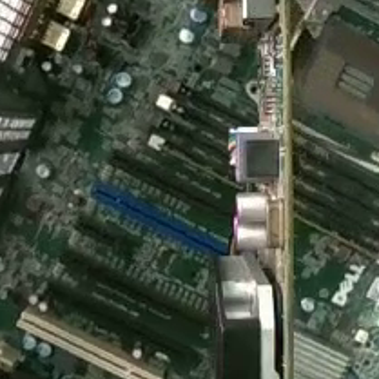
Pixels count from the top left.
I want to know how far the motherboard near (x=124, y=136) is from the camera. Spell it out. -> Thirty-nine centimetres.
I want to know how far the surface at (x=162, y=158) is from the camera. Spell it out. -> Thirty-nine centimetres.
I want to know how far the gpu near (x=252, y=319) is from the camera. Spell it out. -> Fourteen centimetres.
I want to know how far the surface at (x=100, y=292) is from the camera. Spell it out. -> Forty centimetres.
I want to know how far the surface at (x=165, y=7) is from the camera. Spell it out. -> Thirty-nine centimetres.
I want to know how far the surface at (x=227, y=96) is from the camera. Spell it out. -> Thirty-nine centimetres.
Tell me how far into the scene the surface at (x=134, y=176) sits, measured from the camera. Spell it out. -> Thirty-nine centimetres.
